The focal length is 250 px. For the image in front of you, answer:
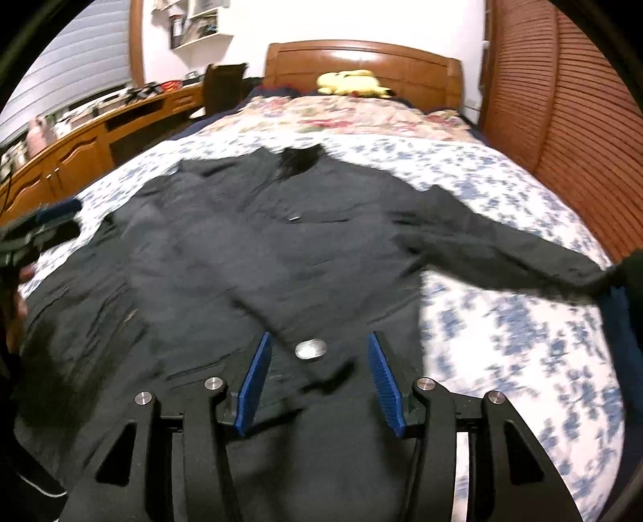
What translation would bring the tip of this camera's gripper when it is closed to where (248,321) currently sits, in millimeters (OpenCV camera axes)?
(-66, 6, 85)

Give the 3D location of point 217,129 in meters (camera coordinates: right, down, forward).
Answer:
(-0.508, -0.681, 1.023)

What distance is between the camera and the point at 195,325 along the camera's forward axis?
0.208 meters

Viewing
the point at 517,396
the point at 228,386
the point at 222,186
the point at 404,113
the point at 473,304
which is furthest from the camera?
the point at 404,113

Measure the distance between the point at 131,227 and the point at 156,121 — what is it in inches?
61.14

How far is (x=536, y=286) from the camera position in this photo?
0.879 ft

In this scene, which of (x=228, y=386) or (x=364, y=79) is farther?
(x=364, y=79)

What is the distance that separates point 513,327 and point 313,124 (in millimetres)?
1080

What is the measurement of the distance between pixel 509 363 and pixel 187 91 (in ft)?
7.073

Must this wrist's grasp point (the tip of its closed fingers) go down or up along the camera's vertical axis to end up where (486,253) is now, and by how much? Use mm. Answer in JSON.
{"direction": "up", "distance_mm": 60}

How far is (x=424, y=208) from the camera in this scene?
374 mm

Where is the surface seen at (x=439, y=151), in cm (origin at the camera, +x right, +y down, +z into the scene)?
(33.2, -35.0, 63.3)

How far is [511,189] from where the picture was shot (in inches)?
18.59

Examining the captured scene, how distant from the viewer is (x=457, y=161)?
1.906 feet

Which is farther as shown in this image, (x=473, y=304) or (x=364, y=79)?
(x=364, y=79)

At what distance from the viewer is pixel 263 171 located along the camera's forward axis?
460 mm

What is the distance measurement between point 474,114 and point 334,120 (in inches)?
48.22

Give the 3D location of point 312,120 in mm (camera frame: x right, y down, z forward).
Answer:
(-56, -726, 1085)

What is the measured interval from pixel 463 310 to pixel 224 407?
0.266 m

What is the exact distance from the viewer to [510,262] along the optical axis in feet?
0.880

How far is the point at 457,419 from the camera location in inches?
2.56

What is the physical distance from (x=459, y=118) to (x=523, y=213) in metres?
1.355

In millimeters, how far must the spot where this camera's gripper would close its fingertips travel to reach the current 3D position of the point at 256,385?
50

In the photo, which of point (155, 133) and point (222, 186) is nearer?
point (222, 186)

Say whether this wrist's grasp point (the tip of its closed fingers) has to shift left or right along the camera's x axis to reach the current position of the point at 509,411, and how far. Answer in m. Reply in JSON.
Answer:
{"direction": "right", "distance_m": 0.059}

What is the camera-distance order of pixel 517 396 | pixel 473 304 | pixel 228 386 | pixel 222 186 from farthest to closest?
1. pixel 222 186
2. pixel 473 304
3. pixel 517 396
4. pixel 228 386

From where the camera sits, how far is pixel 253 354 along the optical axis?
0.319 ft
